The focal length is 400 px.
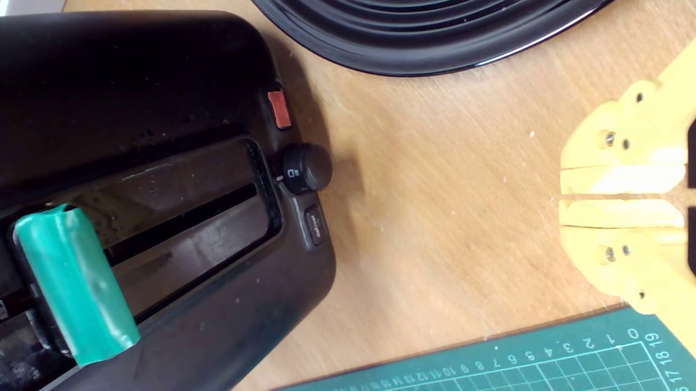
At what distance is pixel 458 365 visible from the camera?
0.344 m

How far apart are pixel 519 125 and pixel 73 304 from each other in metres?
0.258

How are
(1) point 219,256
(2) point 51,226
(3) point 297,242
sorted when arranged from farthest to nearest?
(3) point 297,242
(1) point 219,256
(2) point 51,226

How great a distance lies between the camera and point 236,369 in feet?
0.813

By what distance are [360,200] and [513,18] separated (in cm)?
17.3

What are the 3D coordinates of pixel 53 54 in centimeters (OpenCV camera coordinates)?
(-12.7, -6.8, 18.0)

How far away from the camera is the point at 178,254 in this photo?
8.49 inches

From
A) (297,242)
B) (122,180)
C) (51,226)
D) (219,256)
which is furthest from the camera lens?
(297,242)

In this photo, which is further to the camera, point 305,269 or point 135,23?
point 305,269

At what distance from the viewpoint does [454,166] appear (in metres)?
0.291

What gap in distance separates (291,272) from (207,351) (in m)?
0.079

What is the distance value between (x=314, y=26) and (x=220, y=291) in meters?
0.193

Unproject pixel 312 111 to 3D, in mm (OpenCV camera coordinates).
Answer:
(-21, -80, 341)

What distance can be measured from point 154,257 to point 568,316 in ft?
0.889

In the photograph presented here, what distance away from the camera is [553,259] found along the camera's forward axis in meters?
0.277

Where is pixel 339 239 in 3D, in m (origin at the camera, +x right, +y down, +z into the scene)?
(0.002, 0.031, 0.371)

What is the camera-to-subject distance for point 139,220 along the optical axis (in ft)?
0.658

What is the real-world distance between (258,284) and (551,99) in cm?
21.5

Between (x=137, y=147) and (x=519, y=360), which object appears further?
(x=519, y=360)

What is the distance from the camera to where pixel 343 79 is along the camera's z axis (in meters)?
0.316

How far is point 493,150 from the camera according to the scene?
0.898 ft

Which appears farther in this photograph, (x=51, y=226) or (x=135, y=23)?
(x=135, y=23)

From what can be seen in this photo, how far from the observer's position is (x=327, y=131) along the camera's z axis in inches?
13.36
